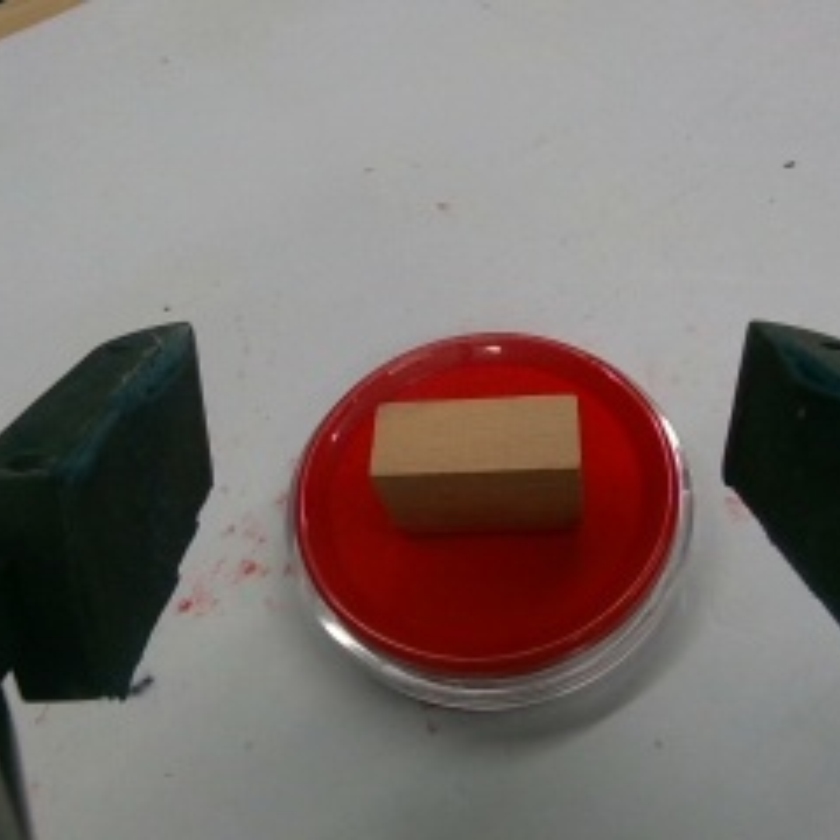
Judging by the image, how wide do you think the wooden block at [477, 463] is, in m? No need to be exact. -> 0.03 m
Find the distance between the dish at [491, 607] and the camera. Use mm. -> 137 mm
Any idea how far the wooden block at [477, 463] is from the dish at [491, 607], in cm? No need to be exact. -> 3 cm
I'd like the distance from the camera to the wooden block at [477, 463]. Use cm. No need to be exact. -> 13 cm
